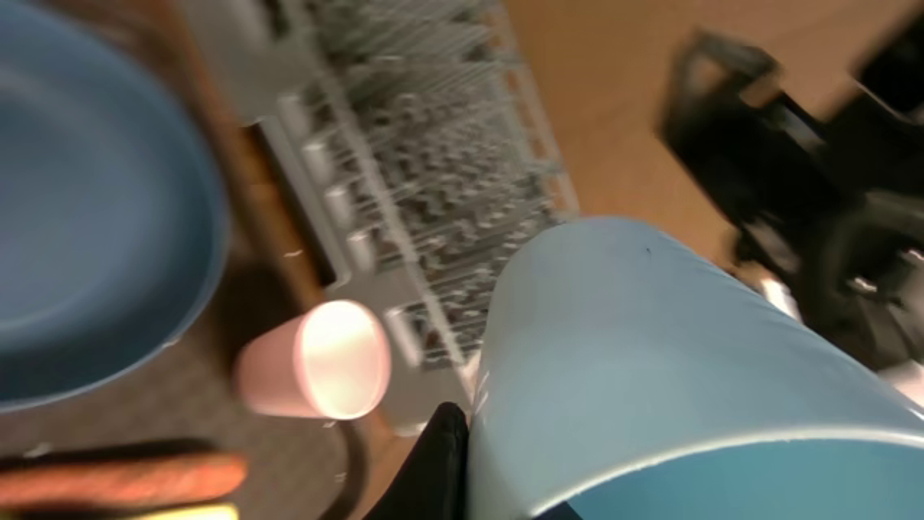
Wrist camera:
3 centimeters wide hole, the pink cup at <315, 366> pass or not
True or false?
False.
Let me know the length of the pink cup at <315, 366>. Measure in centimetres. Tell me briefly.
Maybe 10.4 centimeters.
